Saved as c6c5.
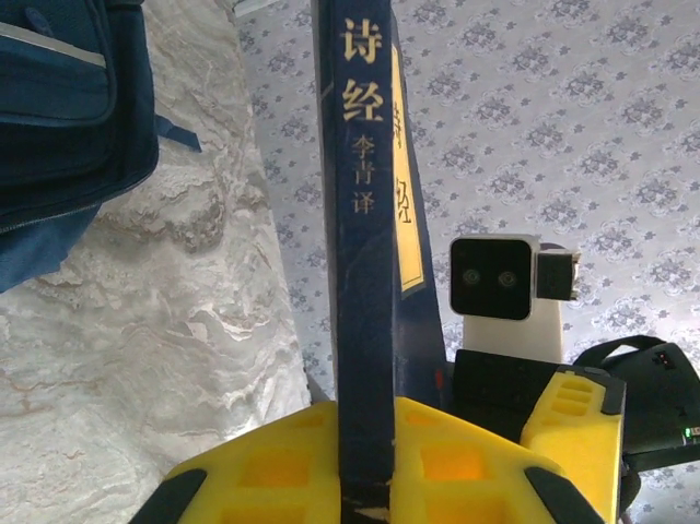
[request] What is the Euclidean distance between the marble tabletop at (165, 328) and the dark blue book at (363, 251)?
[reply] 401 mm.
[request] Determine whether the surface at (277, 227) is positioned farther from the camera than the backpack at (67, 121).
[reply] Yep.
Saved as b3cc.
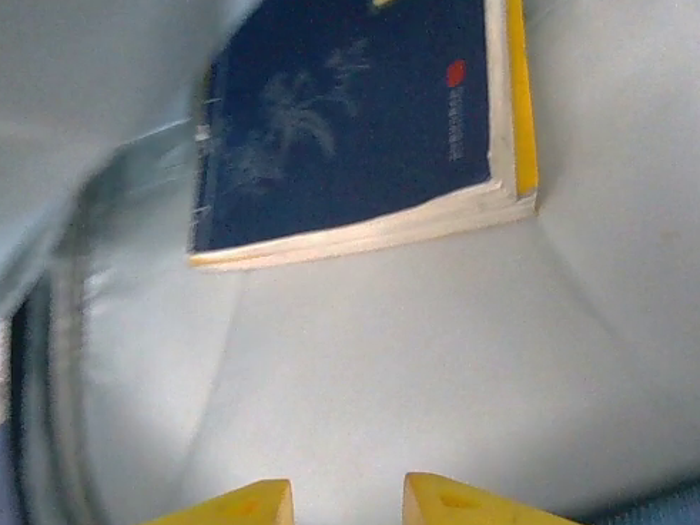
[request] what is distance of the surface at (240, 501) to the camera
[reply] 80 mm.
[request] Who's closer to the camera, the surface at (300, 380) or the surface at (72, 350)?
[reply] The surface at (300, 380).
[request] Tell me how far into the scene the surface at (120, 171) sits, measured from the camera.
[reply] 307 mm.
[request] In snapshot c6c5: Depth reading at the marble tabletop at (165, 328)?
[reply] 414 mm.
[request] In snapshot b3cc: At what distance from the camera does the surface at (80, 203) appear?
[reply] 305 mm.
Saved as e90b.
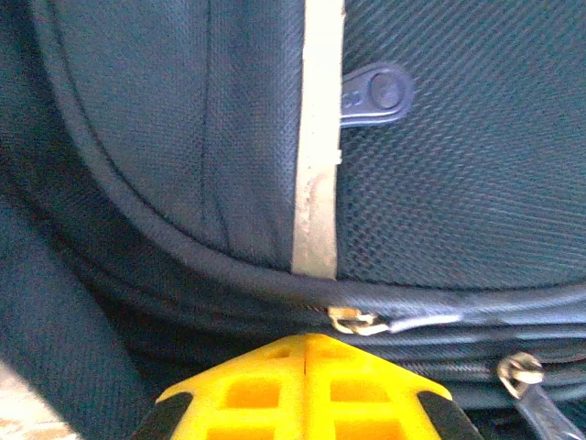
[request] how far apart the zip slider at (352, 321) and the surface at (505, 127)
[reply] 63 mm.
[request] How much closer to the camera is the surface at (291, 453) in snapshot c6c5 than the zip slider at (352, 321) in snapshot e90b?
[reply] 26 mm.
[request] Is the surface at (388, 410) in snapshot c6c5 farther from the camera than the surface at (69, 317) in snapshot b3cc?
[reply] Nope.
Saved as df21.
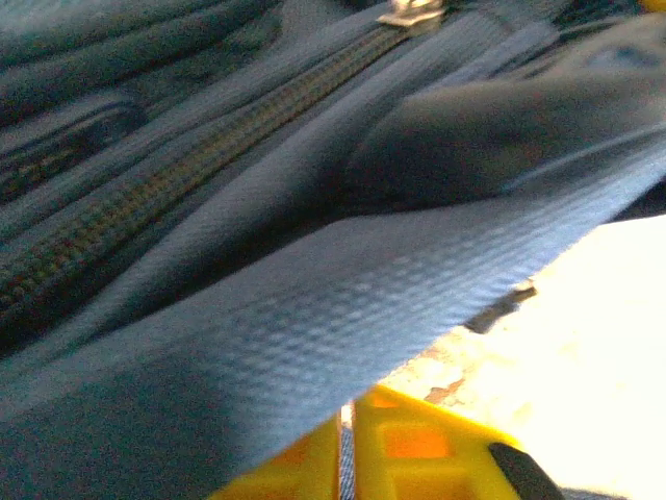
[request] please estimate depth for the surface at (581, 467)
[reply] 144 mm.
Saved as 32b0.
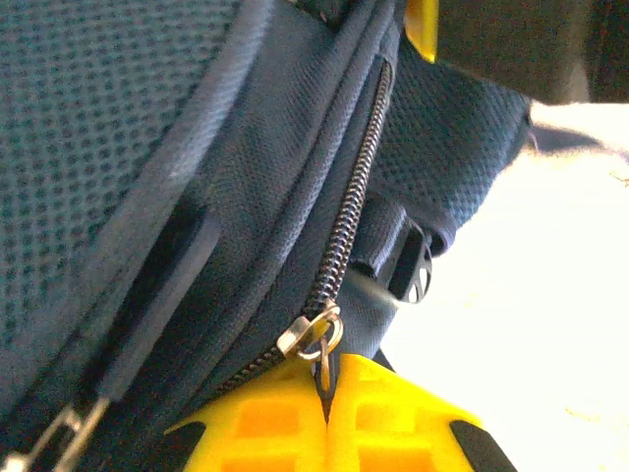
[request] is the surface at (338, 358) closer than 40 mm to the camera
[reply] Nope.
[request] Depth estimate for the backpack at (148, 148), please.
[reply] 72 mm.
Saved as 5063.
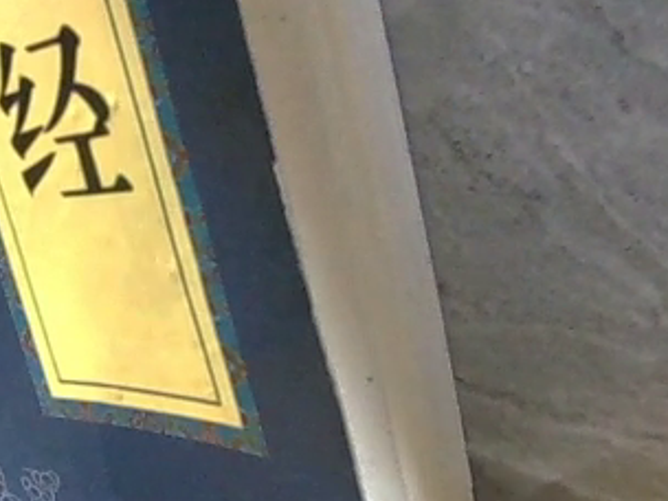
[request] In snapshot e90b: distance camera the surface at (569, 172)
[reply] 92 mm.
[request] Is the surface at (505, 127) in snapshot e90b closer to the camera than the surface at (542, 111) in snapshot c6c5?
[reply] Yep.
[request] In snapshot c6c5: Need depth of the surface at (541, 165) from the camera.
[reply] 613 mm.
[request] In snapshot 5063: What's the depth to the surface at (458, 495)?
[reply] 93 mm.
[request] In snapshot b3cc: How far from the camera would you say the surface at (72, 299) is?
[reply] 302 mm.
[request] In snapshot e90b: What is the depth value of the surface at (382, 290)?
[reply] 86 mm.
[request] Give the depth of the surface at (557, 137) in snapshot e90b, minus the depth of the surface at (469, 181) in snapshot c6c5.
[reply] -539 mm.
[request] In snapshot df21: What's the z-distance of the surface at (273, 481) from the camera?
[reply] 59 mm.
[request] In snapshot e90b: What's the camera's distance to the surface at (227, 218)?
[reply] 90 mm.
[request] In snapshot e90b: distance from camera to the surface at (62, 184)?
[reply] 97 mm.
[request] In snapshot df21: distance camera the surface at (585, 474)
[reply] 143 mm.
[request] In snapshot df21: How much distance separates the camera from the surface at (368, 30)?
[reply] 100 mm.
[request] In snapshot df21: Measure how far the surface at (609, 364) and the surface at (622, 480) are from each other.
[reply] 41 mm.
